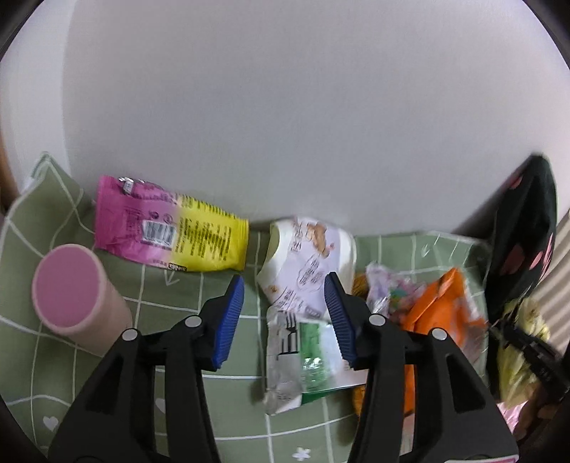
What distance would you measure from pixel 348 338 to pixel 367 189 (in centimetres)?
14.6

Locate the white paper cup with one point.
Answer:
(308, 264)

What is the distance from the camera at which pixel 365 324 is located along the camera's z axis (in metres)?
0.075

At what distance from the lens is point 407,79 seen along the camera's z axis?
110 mm

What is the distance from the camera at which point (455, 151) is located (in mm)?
159

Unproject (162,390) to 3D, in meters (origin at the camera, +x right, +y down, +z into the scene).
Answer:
(-0.082, 0.110, 0.101)

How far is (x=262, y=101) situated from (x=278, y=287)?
0.141 m

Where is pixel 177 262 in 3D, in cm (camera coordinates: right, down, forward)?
(-8.4, 2.7, 15.8)

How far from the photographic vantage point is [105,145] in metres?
0.115

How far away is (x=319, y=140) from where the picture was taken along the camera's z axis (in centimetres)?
14.7

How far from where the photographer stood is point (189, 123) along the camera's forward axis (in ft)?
0.401

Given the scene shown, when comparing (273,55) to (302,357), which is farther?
(302,357)

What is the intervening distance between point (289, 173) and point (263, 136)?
3.8cm

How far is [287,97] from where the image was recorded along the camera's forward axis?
0.120m

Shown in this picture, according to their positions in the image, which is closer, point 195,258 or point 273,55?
point 273,55

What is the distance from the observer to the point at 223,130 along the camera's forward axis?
13.1cm

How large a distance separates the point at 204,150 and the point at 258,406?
0.617 feet

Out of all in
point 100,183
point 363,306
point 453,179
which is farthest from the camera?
point 453,179
